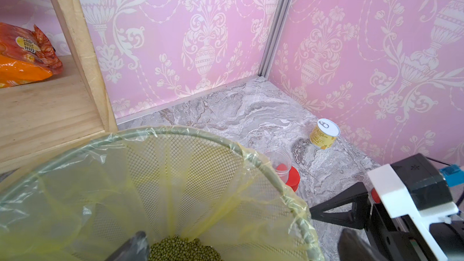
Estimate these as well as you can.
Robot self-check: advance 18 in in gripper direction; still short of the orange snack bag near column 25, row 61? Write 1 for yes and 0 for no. 0
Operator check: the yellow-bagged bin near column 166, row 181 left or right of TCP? left
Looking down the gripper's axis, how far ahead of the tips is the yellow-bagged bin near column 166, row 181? about 12.0 cm
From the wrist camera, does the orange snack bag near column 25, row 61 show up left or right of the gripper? left
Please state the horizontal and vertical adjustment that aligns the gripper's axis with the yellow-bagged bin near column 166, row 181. left by 9.4 cm and down by 7.1 cm
